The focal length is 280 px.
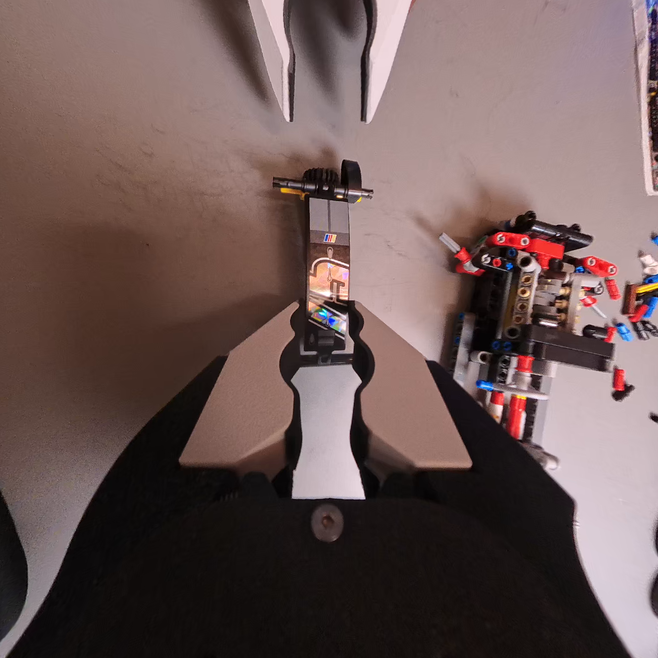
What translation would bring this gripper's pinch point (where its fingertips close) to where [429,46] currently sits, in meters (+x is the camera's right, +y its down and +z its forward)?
(0.067, -0.174, 0.031)

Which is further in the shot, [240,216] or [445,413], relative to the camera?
[240,216]

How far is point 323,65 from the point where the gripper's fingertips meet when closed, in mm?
153

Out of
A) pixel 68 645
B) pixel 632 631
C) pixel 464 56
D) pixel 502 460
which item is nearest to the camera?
pixel 68 645

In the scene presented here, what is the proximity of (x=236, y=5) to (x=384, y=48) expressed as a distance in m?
0.108

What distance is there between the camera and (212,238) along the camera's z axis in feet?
0.538

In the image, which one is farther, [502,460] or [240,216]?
[240,216]

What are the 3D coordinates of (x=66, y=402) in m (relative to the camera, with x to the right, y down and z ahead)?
(-0.145, 0.040, 0.152)

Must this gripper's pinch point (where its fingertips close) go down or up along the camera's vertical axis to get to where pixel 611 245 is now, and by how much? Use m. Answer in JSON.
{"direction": "up", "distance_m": 0.048}

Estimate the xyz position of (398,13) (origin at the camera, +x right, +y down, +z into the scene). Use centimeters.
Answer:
(3.1, -14.1, 12.3)

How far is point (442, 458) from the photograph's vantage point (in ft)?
0.210

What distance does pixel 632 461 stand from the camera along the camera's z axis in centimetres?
21.0

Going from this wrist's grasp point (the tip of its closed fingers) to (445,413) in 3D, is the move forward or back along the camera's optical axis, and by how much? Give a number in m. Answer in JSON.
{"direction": "back", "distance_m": 0.078}

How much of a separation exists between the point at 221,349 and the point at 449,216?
0.172 metres

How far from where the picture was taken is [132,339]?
6.19 inches

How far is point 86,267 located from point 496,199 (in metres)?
0.261

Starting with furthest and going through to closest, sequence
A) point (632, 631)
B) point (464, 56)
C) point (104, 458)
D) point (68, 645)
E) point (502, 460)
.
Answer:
point (632, 631) > point (464, 56) > point (104, 458) > point (502, 460) > point (68, 645)

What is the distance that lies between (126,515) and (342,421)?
0.438 feet

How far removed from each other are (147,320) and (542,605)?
0.608ft

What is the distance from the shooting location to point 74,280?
153 millimetres

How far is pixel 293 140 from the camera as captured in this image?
0.561ft

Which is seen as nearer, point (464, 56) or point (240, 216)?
point (240, 216)

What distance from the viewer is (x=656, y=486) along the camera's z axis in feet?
0.699

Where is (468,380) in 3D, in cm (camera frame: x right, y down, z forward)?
(9.5, 3.5, 18.8)

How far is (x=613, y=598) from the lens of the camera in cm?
20.7

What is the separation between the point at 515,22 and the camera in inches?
7.61

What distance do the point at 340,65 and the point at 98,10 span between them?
0.137m
